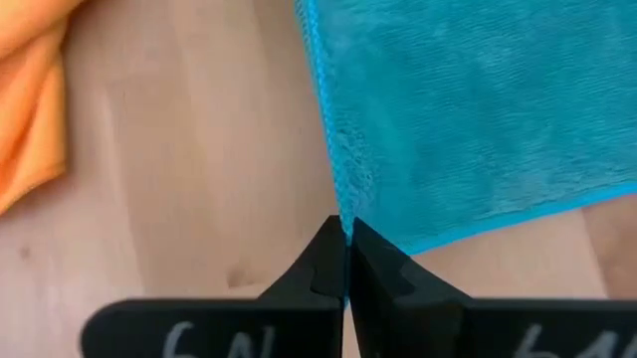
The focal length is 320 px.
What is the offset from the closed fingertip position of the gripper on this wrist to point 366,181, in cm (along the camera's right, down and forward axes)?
(1.4, -1.8, 5.1)

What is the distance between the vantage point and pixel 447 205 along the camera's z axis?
162mm

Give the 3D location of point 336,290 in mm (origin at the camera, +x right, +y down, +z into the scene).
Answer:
(4, 21, 60)

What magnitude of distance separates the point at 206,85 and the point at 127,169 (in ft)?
0.214

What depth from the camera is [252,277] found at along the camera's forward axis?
0.174m

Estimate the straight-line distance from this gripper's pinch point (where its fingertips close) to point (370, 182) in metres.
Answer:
0.056

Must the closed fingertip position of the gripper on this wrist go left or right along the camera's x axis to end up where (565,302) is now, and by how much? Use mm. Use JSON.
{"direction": "right", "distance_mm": 17}

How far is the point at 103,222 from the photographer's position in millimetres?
181

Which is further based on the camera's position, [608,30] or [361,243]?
[608,30]

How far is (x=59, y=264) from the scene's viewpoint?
181 millimetres

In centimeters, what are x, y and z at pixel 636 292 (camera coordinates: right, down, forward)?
(16.0, 5.6, 16.1)

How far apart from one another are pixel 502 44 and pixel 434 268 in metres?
0.121

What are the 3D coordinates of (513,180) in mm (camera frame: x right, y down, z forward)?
(99, 0, 162)

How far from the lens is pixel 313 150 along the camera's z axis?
176mm

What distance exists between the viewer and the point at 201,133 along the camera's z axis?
181 millimetres

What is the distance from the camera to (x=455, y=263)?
6.58 inches

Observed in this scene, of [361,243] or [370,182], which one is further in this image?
[370,182]

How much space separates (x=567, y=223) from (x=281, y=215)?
0.149 metres

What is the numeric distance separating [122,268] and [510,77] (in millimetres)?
230

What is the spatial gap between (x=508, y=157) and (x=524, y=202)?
0.024 meters

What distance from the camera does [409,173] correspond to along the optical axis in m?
0.161

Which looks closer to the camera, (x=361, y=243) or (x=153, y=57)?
(x=361, y=243)

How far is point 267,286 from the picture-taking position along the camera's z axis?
0.568ft

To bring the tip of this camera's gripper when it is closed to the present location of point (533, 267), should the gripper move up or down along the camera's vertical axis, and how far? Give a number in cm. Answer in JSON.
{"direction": "down", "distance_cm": 2.6}
